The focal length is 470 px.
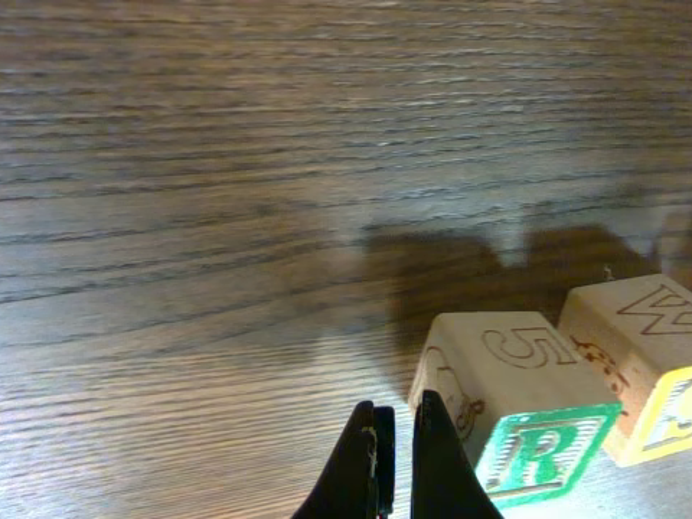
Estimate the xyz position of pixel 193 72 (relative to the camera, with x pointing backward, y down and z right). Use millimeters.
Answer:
(-70, -27, -22)

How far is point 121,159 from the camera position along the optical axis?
7.4 cm

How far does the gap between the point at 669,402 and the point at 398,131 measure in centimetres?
7.9

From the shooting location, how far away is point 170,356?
9.5 cm

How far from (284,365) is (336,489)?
4.2 centimetres

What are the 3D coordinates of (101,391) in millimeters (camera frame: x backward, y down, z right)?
(-95, 26, -47)

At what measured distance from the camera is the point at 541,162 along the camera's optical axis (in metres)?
0.091

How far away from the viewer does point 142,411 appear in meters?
0.100

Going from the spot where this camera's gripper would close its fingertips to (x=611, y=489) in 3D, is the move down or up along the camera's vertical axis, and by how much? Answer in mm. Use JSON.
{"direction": "down", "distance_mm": 56}

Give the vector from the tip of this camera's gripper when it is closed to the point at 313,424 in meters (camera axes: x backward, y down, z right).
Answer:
(-0.019, 0.006, -0.015)

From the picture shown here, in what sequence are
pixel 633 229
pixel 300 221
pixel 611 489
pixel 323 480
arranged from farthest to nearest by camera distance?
pixel 611 489, pixel 633 229, pixel 300 221, pixel 323 480

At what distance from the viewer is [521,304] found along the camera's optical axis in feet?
0.361

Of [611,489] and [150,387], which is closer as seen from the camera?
[150,387]

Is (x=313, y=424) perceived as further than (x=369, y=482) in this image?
Yes

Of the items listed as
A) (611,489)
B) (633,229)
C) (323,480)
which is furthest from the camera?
(611,489)

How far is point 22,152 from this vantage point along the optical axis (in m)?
0.071

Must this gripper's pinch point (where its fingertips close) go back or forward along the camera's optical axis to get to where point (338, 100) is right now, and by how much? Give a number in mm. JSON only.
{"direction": "back", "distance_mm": 18}

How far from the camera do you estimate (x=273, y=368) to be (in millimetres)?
102

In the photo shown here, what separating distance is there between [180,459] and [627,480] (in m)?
0.167

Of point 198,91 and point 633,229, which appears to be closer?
point 198,91

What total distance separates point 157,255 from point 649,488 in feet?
0.685

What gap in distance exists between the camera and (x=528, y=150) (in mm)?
89

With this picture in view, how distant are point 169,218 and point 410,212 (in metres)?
0.043

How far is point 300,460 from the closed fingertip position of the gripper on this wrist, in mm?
36

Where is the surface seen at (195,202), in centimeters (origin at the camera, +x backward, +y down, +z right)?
(-8.0, -0.9, -2.5)

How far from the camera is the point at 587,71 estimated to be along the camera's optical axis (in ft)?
0.274

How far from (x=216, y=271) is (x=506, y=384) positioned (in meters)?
0.058
